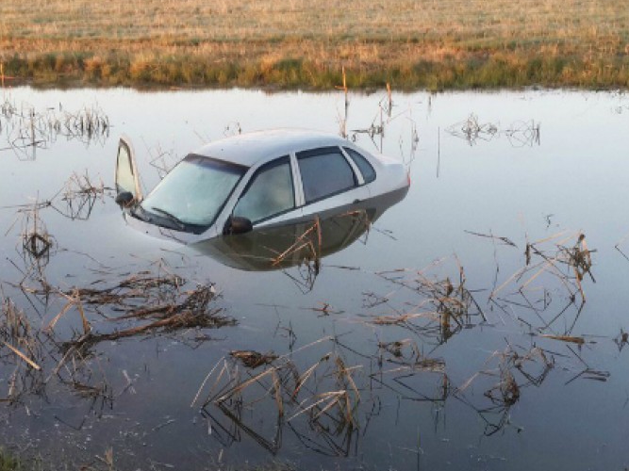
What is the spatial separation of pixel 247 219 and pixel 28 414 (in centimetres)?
393

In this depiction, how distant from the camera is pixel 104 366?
29.8 ft

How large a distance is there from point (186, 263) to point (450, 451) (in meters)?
4.34

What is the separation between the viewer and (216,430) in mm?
8108

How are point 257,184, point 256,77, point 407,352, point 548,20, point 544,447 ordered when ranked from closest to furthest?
point 544,447, point 407,352, point 257,184, point 256,77, point 548,20

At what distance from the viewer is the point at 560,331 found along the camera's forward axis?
1000cm

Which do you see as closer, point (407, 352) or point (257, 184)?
point (407, 352)

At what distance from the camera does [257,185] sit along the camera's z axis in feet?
38.3

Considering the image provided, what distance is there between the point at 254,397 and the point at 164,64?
18499mm

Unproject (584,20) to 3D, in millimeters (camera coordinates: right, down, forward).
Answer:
(9761, -7801, 34683)

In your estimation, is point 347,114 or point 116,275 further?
point 347,114

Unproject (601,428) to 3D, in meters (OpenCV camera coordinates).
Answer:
(2.42, 1.63, 8.15)

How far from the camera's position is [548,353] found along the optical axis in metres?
9.48

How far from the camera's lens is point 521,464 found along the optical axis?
759 cm

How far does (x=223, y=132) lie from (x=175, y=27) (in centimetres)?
1715

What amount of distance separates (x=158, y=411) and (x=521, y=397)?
3221 millimetres

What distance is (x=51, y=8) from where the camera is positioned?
1680 inches

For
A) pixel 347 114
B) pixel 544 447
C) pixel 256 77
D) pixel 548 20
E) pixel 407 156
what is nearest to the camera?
pixel 544 447

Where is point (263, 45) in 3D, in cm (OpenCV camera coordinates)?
(-158, -590, 2965)

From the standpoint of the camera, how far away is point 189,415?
27.3ft

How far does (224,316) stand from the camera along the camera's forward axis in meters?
10.1

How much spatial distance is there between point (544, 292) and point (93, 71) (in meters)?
18.1
